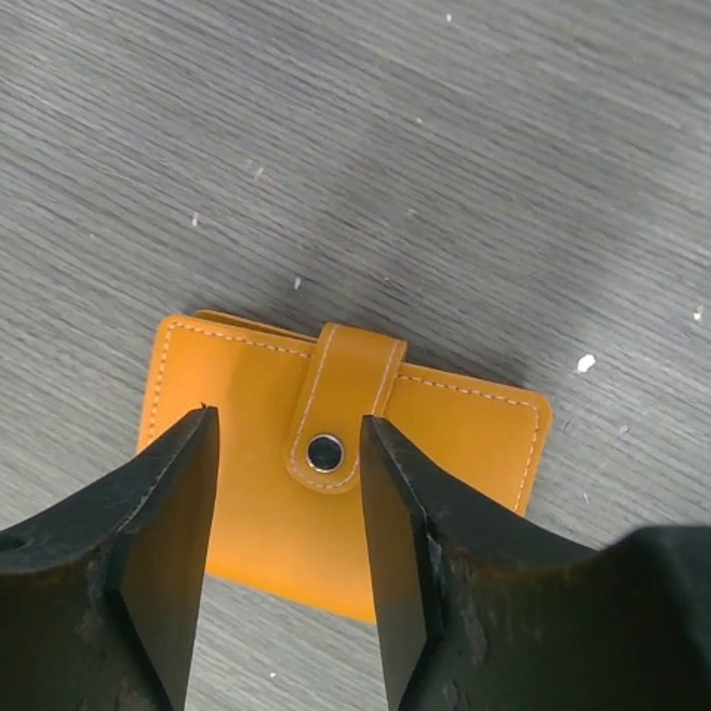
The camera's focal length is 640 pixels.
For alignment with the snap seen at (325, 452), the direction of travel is right.
